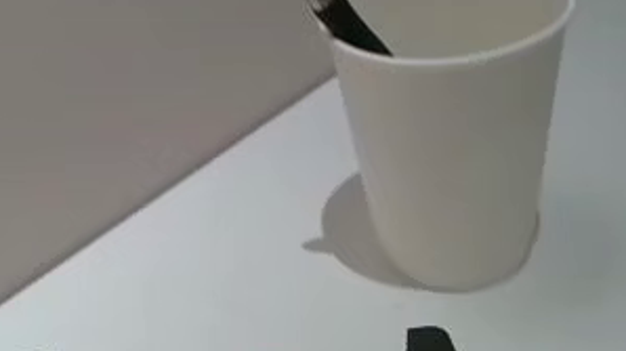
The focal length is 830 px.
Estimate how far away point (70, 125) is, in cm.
37.6
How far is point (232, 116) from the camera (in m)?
0.446
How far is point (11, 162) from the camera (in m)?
0.360
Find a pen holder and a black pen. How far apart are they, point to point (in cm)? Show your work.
Pen holder: at (448, 116), depth ~ 27.4 cm
Black pen: at (337, 13), depth ~ 28.3 cm
Difference across the image ~ 5.0 cm
Depth difference = 28.3 - 27.4 = 0.9 cm
Straight-line distance = sqrt(difference across the image**2 + depth difference**2) = sqrt(5.0**2 + 0.9**2) = 5.1 cm
